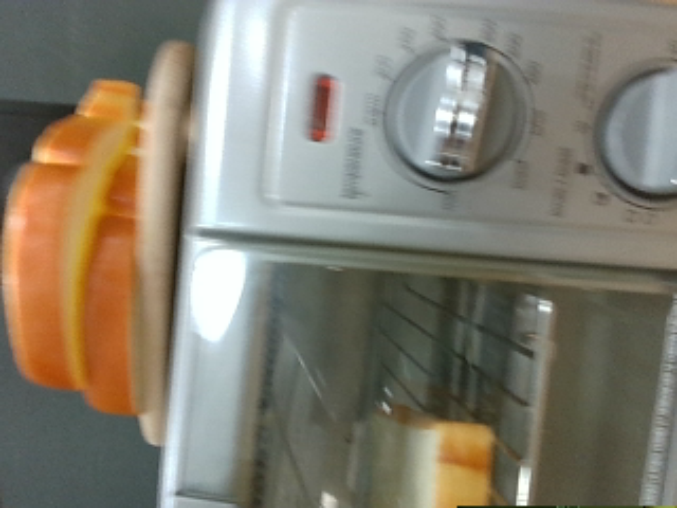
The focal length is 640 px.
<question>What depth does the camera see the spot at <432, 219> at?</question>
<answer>I'd estimate 19 cm.</answer>
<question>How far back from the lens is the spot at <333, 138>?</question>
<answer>19 cm from the camera.</answer>
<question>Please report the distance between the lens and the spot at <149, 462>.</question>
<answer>Looks like 58 cm.</answer>
